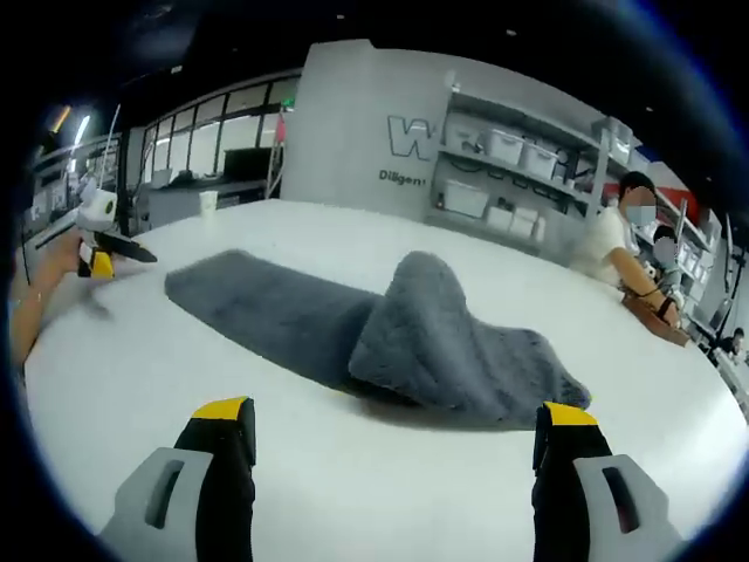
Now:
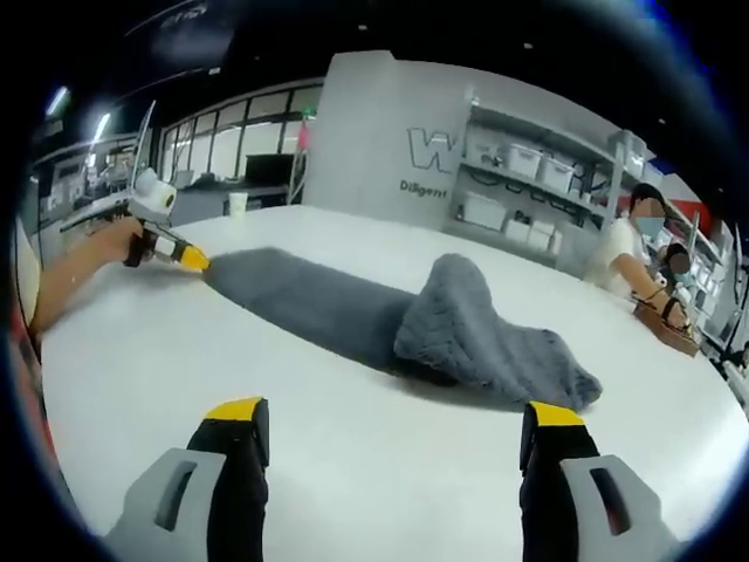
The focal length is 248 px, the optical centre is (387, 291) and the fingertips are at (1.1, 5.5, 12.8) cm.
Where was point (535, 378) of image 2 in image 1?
[515, 390]
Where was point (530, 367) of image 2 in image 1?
[510, 376]
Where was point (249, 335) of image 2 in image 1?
[204, 351]
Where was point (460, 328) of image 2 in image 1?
[425, 341]
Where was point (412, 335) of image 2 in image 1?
[369, 352]
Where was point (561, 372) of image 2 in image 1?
[545, 380]
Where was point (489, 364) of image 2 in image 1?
[460, 382]
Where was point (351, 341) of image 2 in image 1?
[308, 356]
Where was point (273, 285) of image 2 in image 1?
[233, 293]
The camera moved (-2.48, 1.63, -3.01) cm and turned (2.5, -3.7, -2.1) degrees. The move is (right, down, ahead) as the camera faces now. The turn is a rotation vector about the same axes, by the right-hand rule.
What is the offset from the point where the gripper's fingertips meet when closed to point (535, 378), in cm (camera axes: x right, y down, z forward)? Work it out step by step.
In image 1: (515, 390)
Lens distortion: significant, but it mostly cancels in the depth
With the camera's turn undone = (515, 390) rotated by (-2.5, 3.7, 2.1) degrees = (535, 412)
Parallax in y = 412 - 378 = 34 px
Pixels from centre = 412 - 291 = 121 px
Depth = (focal length * move down - pixels from centre * move ahead) / parallax = (248 * 1.63 - 121 * (-3.01)) / 34 = (404.24 - (-364.21)) / 34 = 768.45 / 34 = 22.6 cm
Right of the camera: about 16.3 cm
Down from the camera: about 9.6 cm
Offset = (right, down, depth) - fingertips = (16.3, 9.6, 22.6) - (1.1, 5.5, 12.8) = (15.2, 4.1, 9.8) cm
Between the fingers? no
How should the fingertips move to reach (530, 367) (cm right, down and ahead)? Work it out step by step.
In image 1: (510, 376)
Lens distortion: significant, but it mostly cancels in the depth
With the camera's turn undone = (510, 376) rotated by (-2.5, 3.7, 2.1) degrees = (529, 397)
Parallax in y = 397 - 367 = 30 px
Pixels from centre = 397 - 291 = 106 px
Depth = (focal length * move down - pixels from centre * move ahead) / parallax = (248 * 1.63 - 106 * (-3.01)) / 30 = (404.24 - (-319.06)) / 30 = 723.3 / 30 = 24.1 cm
Right of the camera: about 16.4 cm
Down from the camera: about 8.6 cm
Offset = (right, down, depth) - fingertips = (16.4, 8.6, 24.1) - (1.1, 5.5, 12.8) = (15.3, 3.1, 11.3) cm
Between the fingers? no
